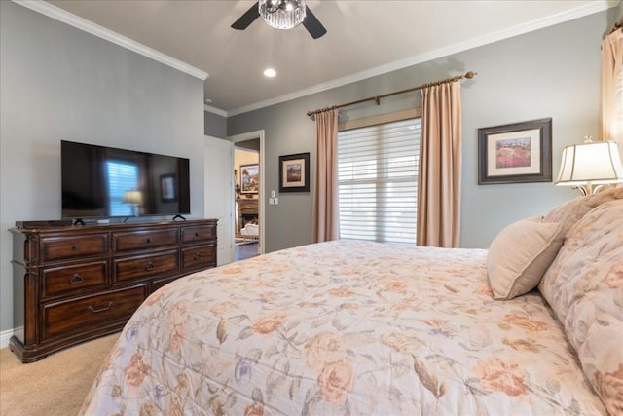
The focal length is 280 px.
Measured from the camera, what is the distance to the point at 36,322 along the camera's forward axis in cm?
197

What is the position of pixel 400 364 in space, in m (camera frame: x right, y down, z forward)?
(0.19, 0.34, 0.61)

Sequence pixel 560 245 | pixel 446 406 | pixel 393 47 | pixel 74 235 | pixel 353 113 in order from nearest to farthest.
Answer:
pixel 446 406, pixel 560 245, pixel 74 235, pixel 393 47, pixel 353 113

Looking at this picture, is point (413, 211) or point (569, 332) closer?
point (569, 332)

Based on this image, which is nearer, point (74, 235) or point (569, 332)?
point (569, 332)

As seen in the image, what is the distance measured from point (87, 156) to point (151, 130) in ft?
2.63

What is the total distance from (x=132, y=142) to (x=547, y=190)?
399 centimetres

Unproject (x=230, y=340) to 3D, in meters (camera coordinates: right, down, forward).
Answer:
(-0.22, 0.36, 0.78)

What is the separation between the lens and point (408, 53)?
3.06m

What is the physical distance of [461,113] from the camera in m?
2.87

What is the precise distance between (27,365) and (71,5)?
2759 millimetres

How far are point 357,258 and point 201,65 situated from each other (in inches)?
119

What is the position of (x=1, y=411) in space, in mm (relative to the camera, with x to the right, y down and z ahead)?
(-1634, 1072, 1494)

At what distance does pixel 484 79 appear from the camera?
110 inches

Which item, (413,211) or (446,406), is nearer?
(446,406)

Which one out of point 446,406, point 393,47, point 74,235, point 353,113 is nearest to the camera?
point 446,406

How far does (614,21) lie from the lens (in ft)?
7.37

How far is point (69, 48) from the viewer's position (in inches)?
98.5

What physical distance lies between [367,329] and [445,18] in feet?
9.25

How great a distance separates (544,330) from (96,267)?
279cm

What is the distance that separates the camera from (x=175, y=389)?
850mm

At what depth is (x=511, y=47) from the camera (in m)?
2.66

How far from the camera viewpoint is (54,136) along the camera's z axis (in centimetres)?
242
